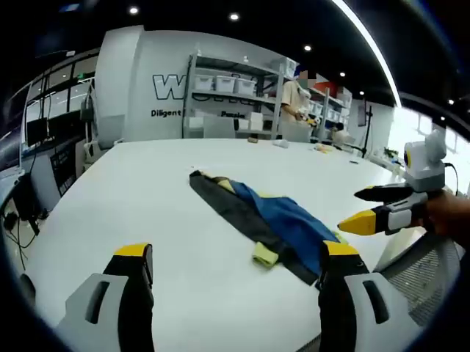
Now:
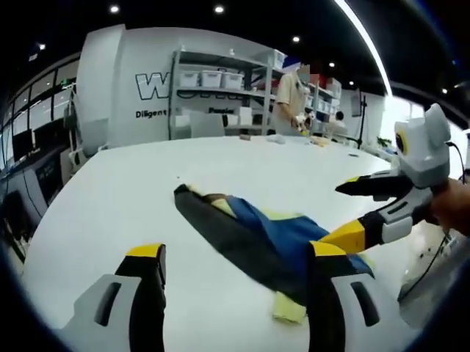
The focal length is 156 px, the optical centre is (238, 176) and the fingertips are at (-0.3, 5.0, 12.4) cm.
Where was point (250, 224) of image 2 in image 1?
[245, 199]
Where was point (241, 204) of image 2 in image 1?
[241, 186]
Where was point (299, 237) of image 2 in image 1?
[282, 210]
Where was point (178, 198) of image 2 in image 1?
[192, 180]
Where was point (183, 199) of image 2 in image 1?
[196, 181]
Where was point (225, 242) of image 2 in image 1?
[225, 209]
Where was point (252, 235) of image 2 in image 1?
[247, 206]
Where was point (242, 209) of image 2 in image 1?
[241, 189]
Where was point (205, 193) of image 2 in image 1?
[214, 176]
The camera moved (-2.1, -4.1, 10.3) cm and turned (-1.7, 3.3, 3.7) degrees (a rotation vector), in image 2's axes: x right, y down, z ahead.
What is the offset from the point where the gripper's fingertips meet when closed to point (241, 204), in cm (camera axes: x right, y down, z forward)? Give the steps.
Match in image 1: (241, 186)
Lens distortion: small
Without the rotation = (241, 186) rotated by (1.7, -3.3, -3.7) degrees = (233, 181)
Disparity in y = 181 − 204 = -23 px
Pixels from centre = 181 − 176 = 5 px
Depth = (focal length × move down − pixels from centre × move ahead) / disparity = (156 × (-4.1) − 5 × 10.3) / (-23) = (-639.6 − 51.5) / (-23) = -691.1 / (-23) = 30.0 cm
Right of the camera = (x − centre x) × depth / focal length = (241 − 238) × 30.0 / 156 = 0.6 cm
Down from the camera = (y − centre y) × depth / focal length = (204 − 176) × 30.0 / 156 = 5.4 cm
From the fingertips = (right, down, depth) − fingertips = (0.6, 5.4, 30.0) − (-0.3, 5.0, 12.4) = (0.9, 0.4, 17.6) cm
Would the fingertips close on that exact spot? no
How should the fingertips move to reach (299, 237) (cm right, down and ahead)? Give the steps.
Match in image 1: (282, 210)
Lens distortion: too large to triangulate
Estimated depth ≈ 23.1 cm
Right of the camera ≈ 10.3 cm
Down from the camera ≈ 10.2 cm
From the fingertips = (right, down, depth) − fingertips = (10.3, 10.2, 23.1) − (-0.3, 5.0, 12.4) = (10.6, 5.2, 10.7) cm
Would the fingertips close on that exact spot? no
